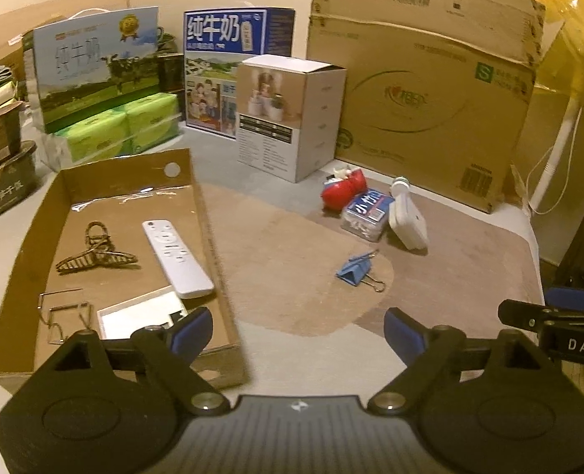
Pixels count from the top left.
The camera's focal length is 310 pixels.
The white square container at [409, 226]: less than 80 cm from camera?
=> Yes.
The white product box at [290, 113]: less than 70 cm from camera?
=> Yes.
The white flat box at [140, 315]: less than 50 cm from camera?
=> Yes.
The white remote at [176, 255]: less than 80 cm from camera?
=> Yes.
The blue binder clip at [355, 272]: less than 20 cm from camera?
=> No.
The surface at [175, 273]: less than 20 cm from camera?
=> No.
